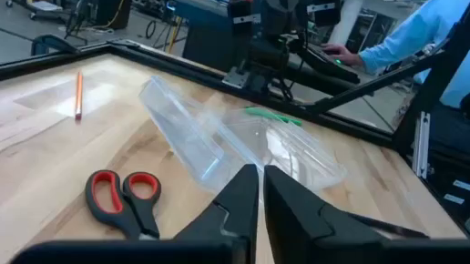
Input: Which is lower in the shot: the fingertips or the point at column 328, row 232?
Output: The point at column 328, row 232
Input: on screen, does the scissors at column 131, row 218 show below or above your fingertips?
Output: Below
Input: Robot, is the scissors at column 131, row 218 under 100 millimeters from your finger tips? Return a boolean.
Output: False
